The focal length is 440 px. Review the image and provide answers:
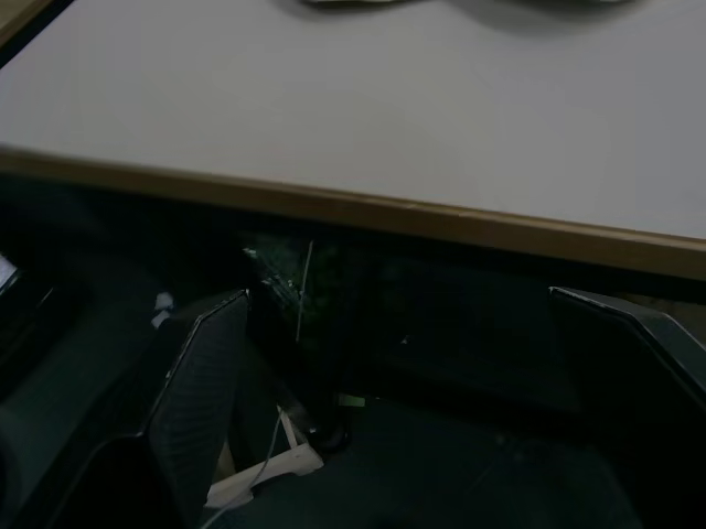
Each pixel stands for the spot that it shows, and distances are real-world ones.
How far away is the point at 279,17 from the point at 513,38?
123mm

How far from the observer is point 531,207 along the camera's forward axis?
150 mm

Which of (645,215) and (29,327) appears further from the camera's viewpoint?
(29,327)

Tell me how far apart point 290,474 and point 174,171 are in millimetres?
882

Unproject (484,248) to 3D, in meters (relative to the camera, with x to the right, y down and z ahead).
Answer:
(0.054, -0.006, 0.178)

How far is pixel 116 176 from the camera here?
8.06 inches

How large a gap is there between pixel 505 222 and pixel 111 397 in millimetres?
134

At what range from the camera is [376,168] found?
0.17 m

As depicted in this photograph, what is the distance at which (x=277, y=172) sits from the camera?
18.0cm

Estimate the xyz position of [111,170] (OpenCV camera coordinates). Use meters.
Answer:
(-0.113, -0.044, 0.202)

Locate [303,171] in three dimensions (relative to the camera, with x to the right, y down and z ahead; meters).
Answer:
(-0.020, -0.038, 0.178)

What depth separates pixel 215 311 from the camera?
0.275ft

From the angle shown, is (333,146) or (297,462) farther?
(297,462)

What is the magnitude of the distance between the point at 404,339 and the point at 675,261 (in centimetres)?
78.7

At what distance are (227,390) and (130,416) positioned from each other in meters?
0.03

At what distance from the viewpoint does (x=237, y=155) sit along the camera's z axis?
0.617 feet

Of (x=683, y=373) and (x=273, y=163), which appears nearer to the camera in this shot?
(x=683, y=373)

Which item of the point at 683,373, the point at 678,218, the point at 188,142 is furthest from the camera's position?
the point at 188,142

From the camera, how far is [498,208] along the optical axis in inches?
5.99

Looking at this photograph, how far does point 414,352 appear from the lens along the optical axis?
897mm

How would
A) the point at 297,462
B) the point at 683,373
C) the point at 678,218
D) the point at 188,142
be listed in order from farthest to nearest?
the point at 297,462 > the point at 188,142 > the point at 678,218 > the point at 683,373

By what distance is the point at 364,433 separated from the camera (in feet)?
3.15

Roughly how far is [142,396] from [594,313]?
80mm
